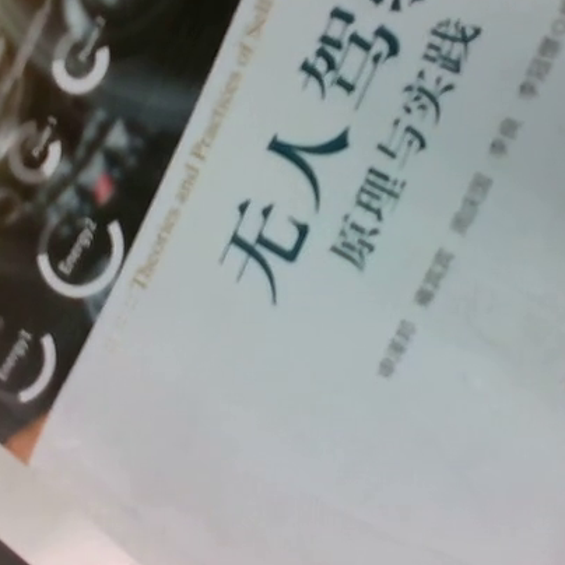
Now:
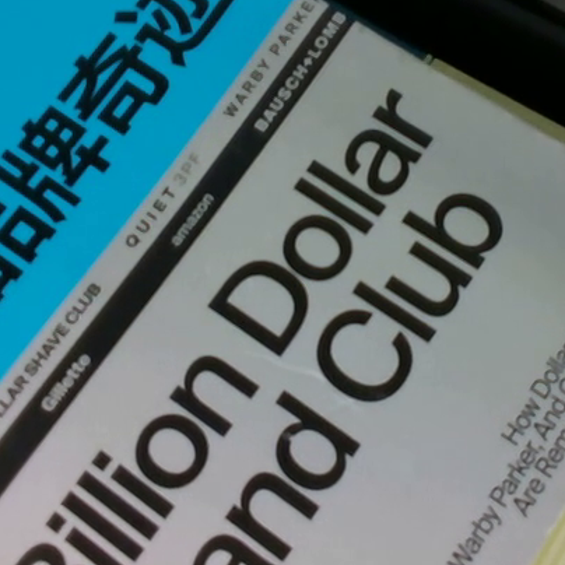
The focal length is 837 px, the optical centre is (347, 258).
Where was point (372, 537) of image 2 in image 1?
[486, 291]
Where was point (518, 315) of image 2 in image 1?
out of view
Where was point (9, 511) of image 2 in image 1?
[118, 311]
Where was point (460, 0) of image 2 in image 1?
out of view
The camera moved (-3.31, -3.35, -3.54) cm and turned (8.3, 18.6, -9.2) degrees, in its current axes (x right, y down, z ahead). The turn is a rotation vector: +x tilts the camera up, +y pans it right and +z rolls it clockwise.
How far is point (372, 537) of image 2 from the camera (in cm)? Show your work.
In image 1: (486, 291)
Lens distortion: small
Without the rotation = (486, 291) rotated by (-8.3, -18.6, 9.2) degrees = (195, 415)
Parallax in x = 195 - 372 = -177 px
Pixels from centre = 195 - 347 = -152 px
Depth = (focal length * move right - pixels from centre * move ahead) / parallax = (837 * (-3.31) - (-152) * (-3.54)) / (-177) = (-2770.47 - 538.08) / (-177) = -3308.55 / (-177) = 18.7 cm
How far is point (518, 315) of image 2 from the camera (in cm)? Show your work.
In image 1: out of view, so can't triangulate
Estimated depth ~ 19.7 cm
